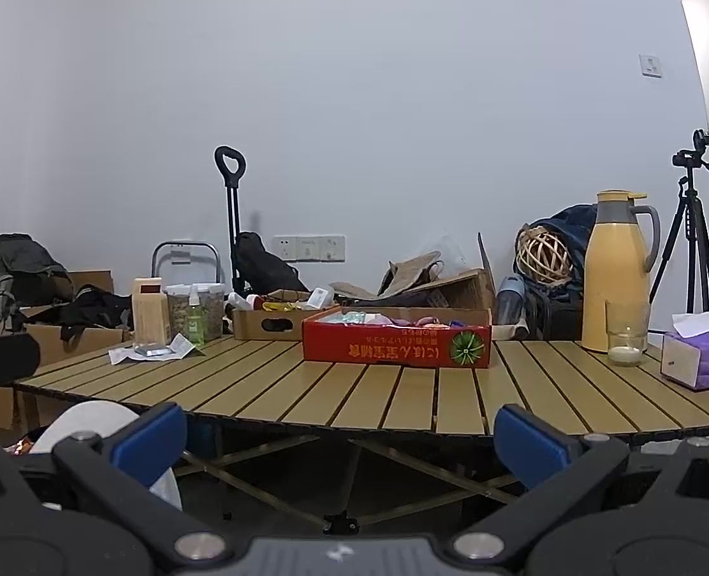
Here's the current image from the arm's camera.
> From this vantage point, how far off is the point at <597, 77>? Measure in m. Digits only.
1.39
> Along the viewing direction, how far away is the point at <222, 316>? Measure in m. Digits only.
1.08
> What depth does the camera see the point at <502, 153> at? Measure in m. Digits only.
1.47
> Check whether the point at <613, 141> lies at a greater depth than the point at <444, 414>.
yes
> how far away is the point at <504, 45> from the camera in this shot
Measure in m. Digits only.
1.44
